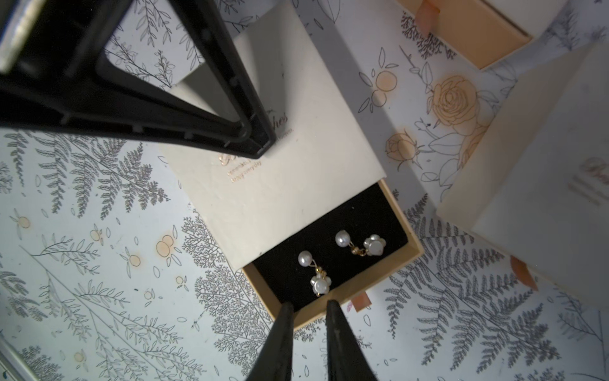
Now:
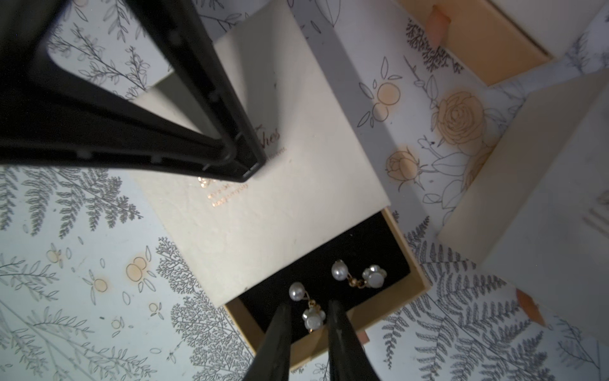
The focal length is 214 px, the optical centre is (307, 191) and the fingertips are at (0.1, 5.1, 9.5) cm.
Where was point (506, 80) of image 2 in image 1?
[495, 62]
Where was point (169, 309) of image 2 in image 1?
[193, 282]
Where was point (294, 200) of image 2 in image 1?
[301, 175]
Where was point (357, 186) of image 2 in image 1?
[355, 160]
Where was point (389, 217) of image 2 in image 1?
[386, 189]
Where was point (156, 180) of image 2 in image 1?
[184, 160]
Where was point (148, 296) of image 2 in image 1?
[175, 270]
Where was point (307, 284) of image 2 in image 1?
[314, 253]
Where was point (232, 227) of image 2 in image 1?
[247, 199]
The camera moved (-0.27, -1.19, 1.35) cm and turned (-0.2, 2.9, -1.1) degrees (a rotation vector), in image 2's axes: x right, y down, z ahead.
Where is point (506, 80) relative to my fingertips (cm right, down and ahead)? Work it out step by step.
In image 1: (495, 62)
Lens distortion: small
With the camera's turn undone = (495, 62) rotated by (0.2, -2.9, 1.1) degrees = (479, 70)
Parallax in x = 479 - 506 = -27 px
Pixels from centre = 479 - 307 = 172 px
Depth = (focal length * move right - pixels from centre * move ahead) / parallax = (214 * (-0.27) - 172 * 1.35) / (-27) = (-57.78 - 232.2) / (-27) = -289.98 / (-27) = 10.7 cm
Right of the camera ≈ 10.0 cm
Down from the camera ≈ -5.2 cm
From the fingertips = (right, down, depth) - fingertips = (10.0, -5.2, 10.7) - (0.1, 5.1, 9.5) = (9.9, -10.3, 1.2) cm
Between the fingers? no
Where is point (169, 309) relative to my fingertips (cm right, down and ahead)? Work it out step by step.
In image 1: (193, 282)
Lens distortion: small
With the camera's turn undone = (193, 282) rotated by (0.2, -2.9, 1.1) degrees = (177, 281)
Parallax in y = 281 - 309 = -28 px
Pixels from centre = 281 - 191 = 90 px
Depth = (focal length * move down - pixels from centre * move ahead) / parallax = (214 * (-1.19) - 90 * 1.35) / (-28) = (-254.66 - 121.5) / (-28) = -376.16 / (-28) = 13.4 cm
Right of the camera ≈ -8.6 cm
Down from the camera ≈ 6.8 cm
From the fingertips = (right, down, depth) - fingertips = (-8.6, 6.8, 13.4) - (0.1, 5.1, 9.5) = (-8.7, 1.7, 3.9) cm
Between the fingers? no
